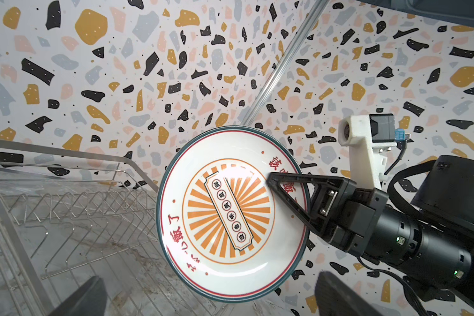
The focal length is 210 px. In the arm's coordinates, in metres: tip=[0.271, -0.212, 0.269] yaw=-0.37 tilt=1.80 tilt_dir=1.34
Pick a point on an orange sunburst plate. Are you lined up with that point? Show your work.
Orange sunburst plate: pixel (226, 258)
Spot straight below the gripper: below the picture
Gap right in the picture: about 0.057 m
Gap up in the picture: about 0.133 m
Picture right, in the arm's axes = (cos(yaw), sin(yaw)) = (cos(-0.37), sin(-0.37)) = (0.932, -0.362)
Picture up, in the arm's axes = (-sin(yaw), cos(yaw)) = (0.362, 0.932)
Move = gap right * picture right + gap up * picture up = 0.057 * (0.932, -0.362) + 0.133 * (0.362, 0.932) = (0.101, 0.103) m
Goal = tip + move = (0.271, -0.212) + (0.101, 0.103) = (0.372, -0.109) m
Length of the move = sqrt(0.101^2 + 0.103^2) = 0.144 m
Lined up (within 0.02 m)? 0.144 >= 0.02, so no
